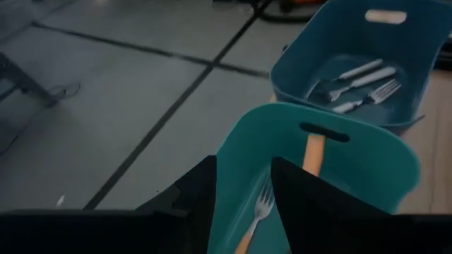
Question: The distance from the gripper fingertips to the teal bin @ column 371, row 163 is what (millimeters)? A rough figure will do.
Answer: 216

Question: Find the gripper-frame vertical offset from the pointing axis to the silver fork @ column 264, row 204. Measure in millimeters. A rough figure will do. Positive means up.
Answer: -155

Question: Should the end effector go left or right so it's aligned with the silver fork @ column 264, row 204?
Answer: right

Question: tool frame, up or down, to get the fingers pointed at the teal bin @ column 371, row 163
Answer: down

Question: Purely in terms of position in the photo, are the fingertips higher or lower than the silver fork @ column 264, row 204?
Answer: higher

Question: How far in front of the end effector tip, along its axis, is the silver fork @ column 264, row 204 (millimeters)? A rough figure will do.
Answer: 171

